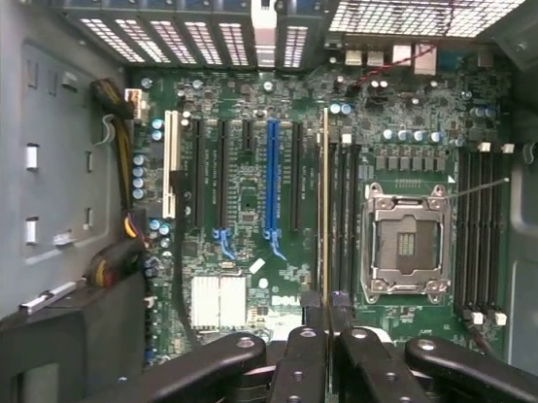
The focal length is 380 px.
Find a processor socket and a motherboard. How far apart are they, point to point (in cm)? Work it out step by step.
Processor socket: at (406, 227), depth ≈ 32.6 cm
Motherboard: at (284, 186), depth ≈ 32.4 cm
Gap across the image ≈ 11.0 cm
Depth gap = 32.6 - 32.4 = 0.2 cm
Straight-line distance = sqrt(gap across the image^2 + depth gap^2) = sqrt(11.0^2 + 0.2^2) = 11.0 cm
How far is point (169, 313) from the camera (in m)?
0.321
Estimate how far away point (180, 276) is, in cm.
31.7
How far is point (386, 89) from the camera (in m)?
0.326
